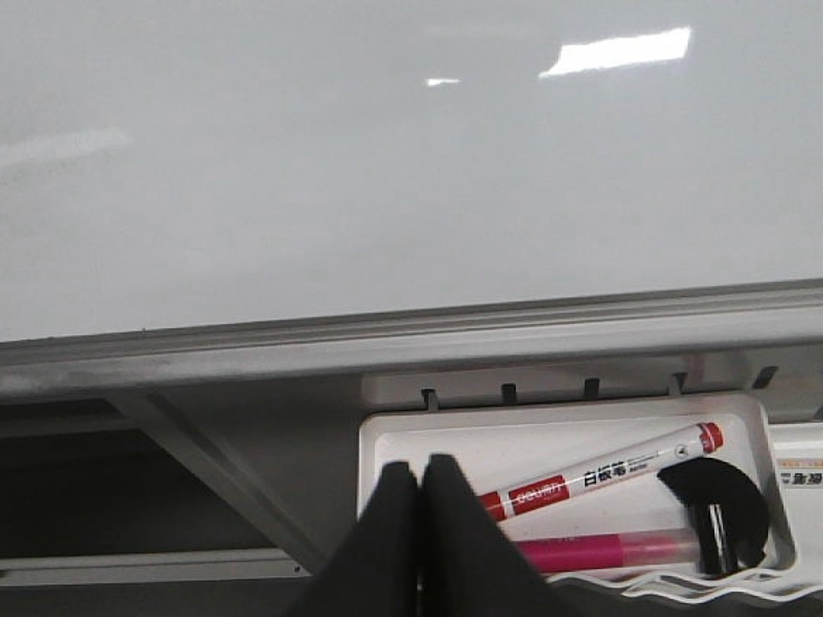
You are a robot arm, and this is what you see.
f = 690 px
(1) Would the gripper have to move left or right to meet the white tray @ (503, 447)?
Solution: right
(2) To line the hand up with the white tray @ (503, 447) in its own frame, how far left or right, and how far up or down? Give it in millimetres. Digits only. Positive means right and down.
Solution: (44, 113)
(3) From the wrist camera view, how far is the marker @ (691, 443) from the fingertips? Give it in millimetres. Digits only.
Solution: 257
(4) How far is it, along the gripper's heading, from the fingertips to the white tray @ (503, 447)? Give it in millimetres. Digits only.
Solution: 210
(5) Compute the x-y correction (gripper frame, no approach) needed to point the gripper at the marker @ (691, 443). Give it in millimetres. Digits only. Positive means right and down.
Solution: (133, 102)
